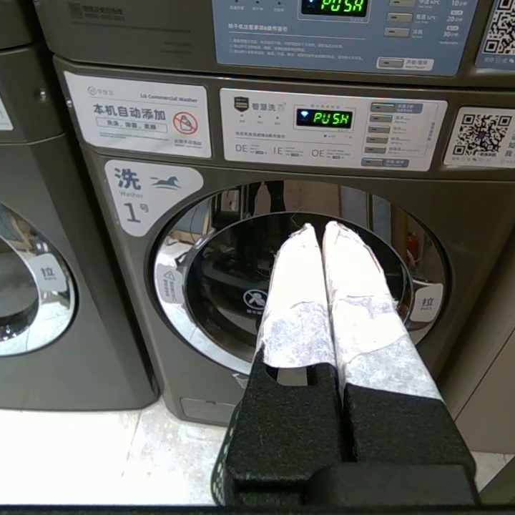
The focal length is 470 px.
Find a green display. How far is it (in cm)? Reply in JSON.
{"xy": [310, 116], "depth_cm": 58.6}
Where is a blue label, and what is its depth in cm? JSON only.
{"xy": [405, 40], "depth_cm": 51.3}
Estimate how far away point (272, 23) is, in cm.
50.9
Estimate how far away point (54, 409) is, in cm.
126.4
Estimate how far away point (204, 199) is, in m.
0.700
